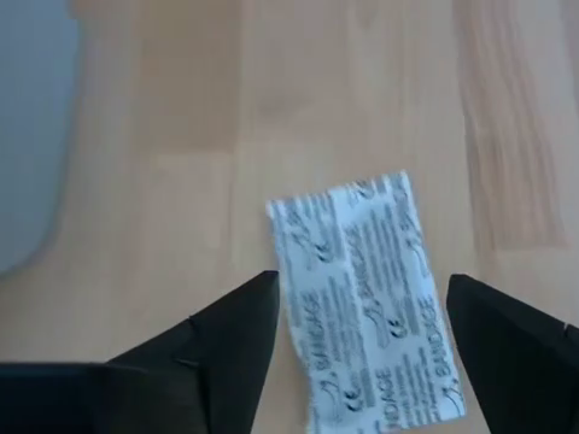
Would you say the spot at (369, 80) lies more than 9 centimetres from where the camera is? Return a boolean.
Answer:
true
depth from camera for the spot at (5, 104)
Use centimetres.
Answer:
I'd say 15.1 centimetres.
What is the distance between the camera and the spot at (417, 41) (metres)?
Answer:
It's 0.166 metres away.
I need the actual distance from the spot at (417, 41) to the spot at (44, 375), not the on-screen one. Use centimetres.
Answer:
Looks like 17.6 centimetres.
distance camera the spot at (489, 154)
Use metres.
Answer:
Close to 0.151 metres.
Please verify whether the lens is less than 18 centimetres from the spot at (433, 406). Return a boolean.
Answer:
true
